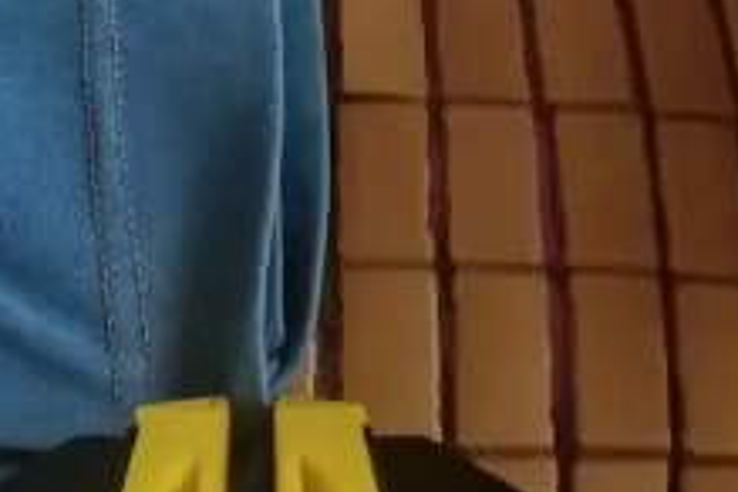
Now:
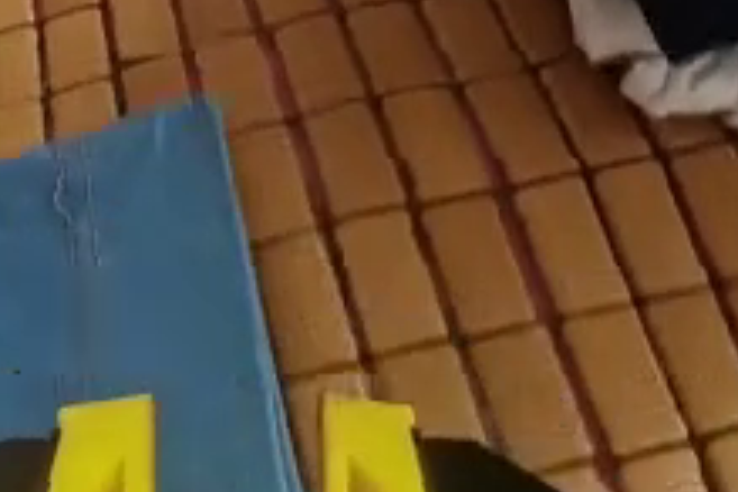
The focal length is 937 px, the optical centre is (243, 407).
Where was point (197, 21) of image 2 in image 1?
[454, 53]
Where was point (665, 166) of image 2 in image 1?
out of view
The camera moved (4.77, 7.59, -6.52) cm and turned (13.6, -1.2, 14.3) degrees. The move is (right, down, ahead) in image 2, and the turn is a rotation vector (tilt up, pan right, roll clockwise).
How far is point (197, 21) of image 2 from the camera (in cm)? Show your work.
In image 1: (454, 53)
Lens distortion: too large to triangulate
Depth ≈ 26.4 cm
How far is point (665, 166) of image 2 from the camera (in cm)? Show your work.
In image 1: out of view, so can't triangulate
Depth ≈ 22.0 cm
